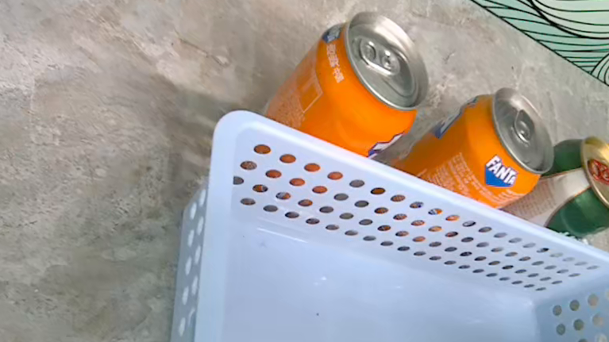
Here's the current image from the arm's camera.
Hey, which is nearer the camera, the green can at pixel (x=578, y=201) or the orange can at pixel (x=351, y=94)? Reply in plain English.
Between the green can at pixel (x=578, y=201) and the orange can at pixel (x=351, y=94), the lens is nearest to the orange can.
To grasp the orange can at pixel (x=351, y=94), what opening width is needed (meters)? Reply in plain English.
To fit around the orange can at pixel (x=351, y=94), the fingers should spread 0.063 meters.
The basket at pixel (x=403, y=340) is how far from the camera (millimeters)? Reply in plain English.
The basket at pixel (x=403, y=340) is at a depth of 358 millimeters.
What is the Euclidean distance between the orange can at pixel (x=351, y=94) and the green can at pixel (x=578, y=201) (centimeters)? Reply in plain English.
Taking depth into account, the orange can at pixel (x=351, y=94) and the green can at pixel (x=578, y=201) are 18.9 centimeters apart.
